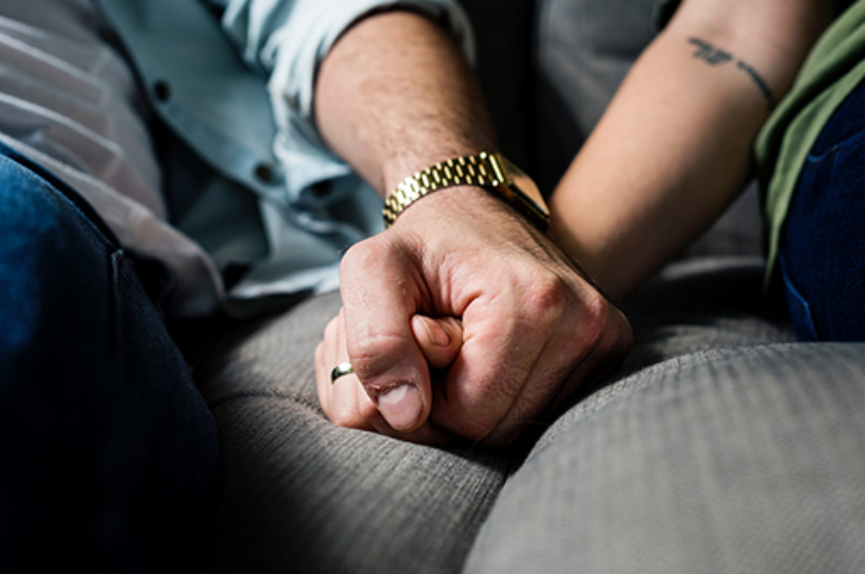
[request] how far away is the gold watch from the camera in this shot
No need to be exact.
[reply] The depth is 273 mm.
